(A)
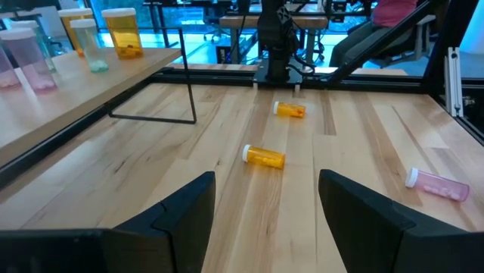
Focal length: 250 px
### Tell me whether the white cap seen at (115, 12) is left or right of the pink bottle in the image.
left

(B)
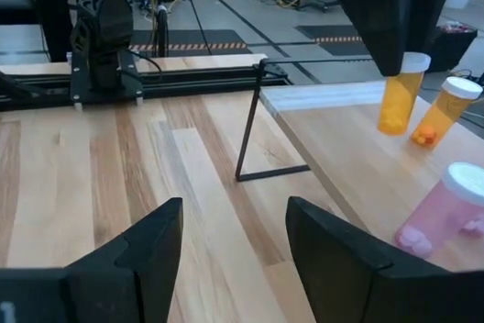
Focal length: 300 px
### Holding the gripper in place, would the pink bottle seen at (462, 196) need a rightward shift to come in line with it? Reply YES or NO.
NO

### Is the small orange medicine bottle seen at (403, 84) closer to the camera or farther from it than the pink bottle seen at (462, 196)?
farther

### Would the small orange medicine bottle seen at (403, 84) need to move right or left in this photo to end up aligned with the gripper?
left

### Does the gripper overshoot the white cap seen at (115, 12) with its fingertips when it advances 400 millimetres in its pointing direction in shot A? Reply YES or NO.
YES

